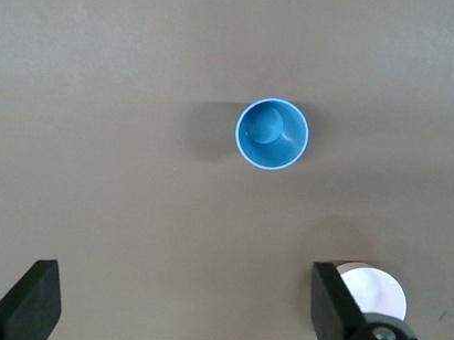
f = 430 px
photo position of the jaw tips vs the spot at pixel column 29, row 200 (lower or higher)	Lower.
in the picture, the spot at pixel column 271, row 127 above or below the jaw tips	Above.
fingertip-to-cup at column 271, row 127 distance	45 centimeters.
